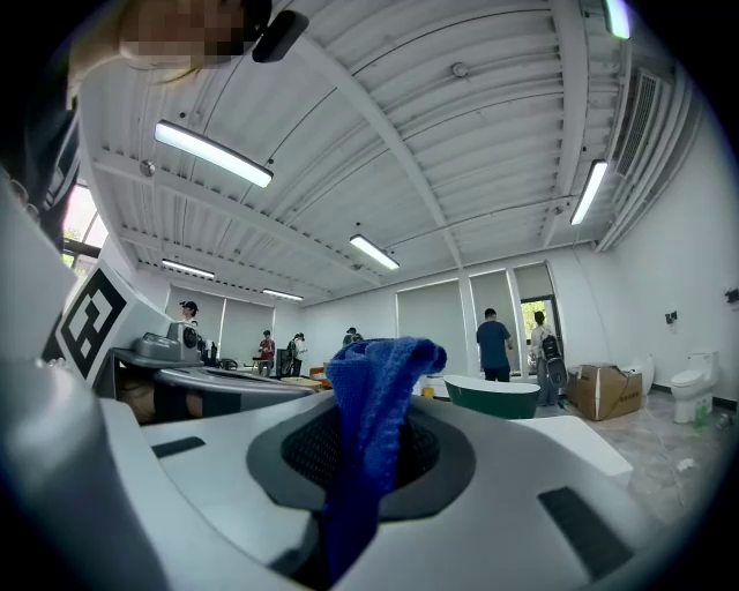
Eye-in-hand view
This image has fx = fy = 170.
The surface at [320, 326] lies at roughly 5.38 m from the camera.
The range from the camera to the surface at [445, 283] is 3.70 m.
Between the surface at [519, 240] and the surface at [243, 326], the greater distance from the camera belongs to the surface at [243, 326].
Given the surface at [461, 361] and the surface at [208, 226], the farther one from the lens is the surface at [461, 361].
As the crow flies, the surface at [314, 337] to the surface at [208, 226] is 4.11 m.
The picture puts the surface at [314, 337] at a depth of 5.42 m.
